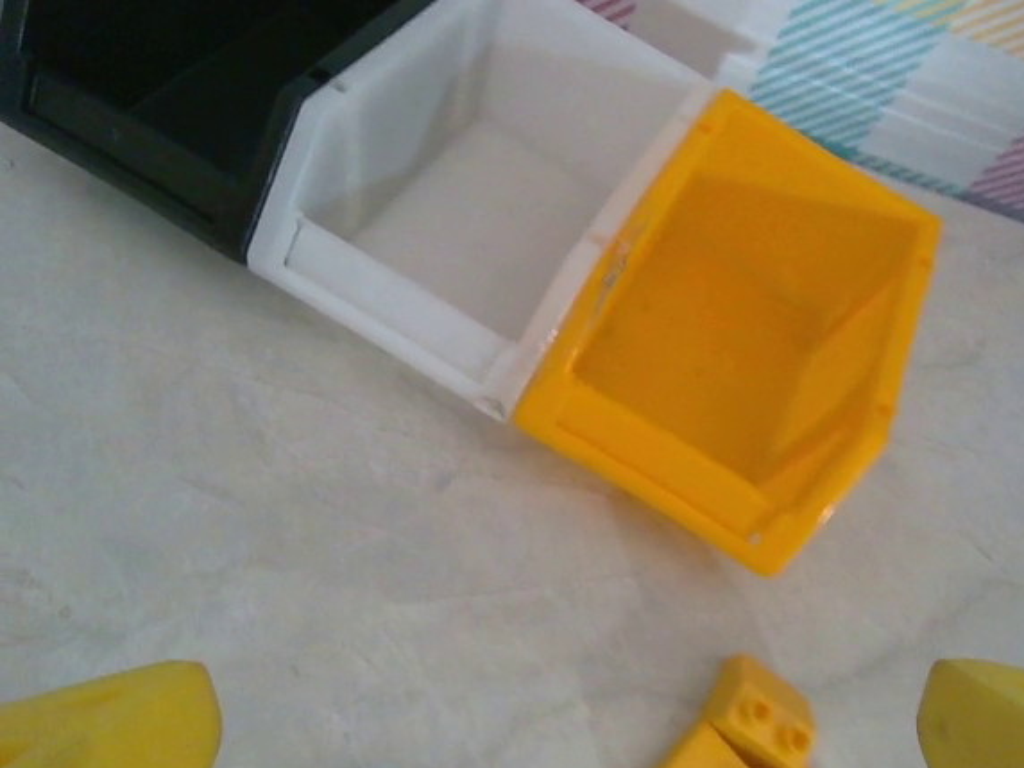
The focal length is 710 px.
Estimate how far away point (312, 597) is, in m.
0.25
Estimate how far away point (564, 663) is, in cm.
26.4
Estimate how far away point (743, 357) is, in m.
0.35
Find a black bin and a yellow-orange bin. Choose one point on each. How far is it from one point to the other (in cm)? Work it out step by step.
Black bin: at (172, 97), depth: about 33.6 cm
Yellow-orange bin: at (722, 367), depth: about 34.5 cm
Difference across the image: about 29.7 cm
Depth difference = 34.5 - 33.6 = 0.9 cm
Straight-line distance = sqrt(difference across the image^2 + depth difference^2) = sqrt(29.7^2 + 0.9^2) = 29.7 cm
